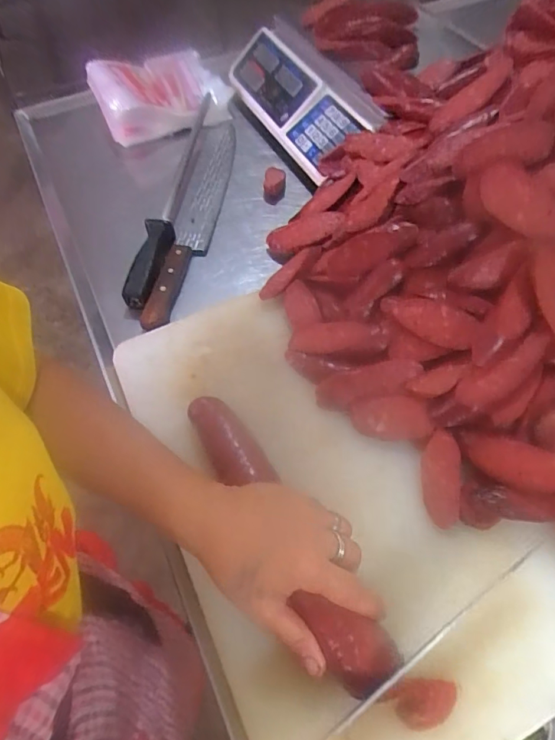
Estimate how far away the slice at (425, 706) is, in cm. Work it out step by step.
Endpoints: (385, 698), (457, 698)
True span ≈ 4.9 cm
Span in the image = 457 − 385 = 72 px
Focal length ≈ 470 px
Depth = focal length × true span ÷ span in the image = 470 × 4.9 ÷ 72 = 32.0 cm
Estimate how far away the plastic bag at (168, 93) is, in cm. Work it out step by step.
Endpoints: (104, 118), (230, 86)
True span ≈ 20.2 cm
Span in the image = √((230 − 104)² + (118 − 86)²) = 130 px
Depth = focal length × true span ÷ span in the image = 470 × 20.2 ÷ 130 = 73.0 cm
